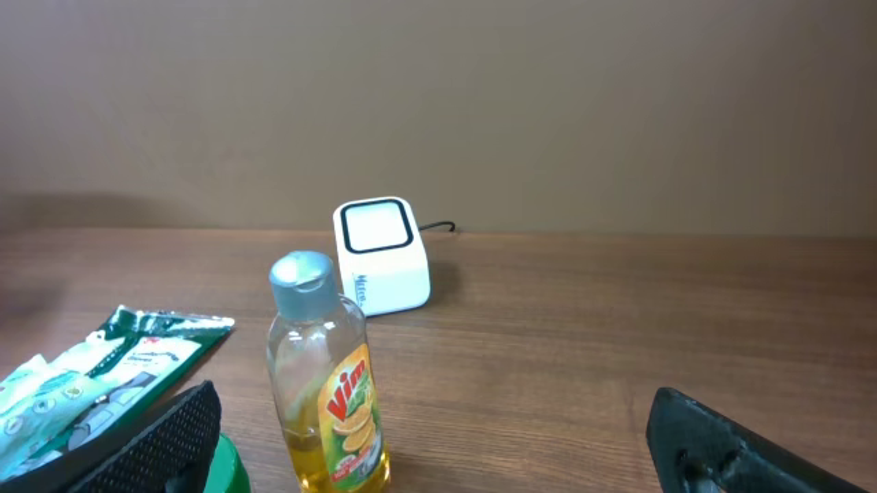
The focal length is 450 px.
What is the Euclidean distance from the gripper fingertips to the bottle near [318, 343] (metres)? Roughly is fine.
0.15 metres.

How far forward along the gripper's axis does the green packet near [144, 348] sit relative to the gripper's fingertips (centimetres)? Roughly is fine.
26 centimetres.

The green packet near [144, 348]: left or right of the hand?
Left.

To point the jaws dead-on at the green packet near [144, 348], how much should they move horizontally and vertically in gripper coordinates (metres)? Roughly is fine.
Left: 0.27 metres / down: 0.19 metres.

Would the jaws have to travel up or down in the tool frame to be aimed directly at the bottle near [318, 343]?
Down.

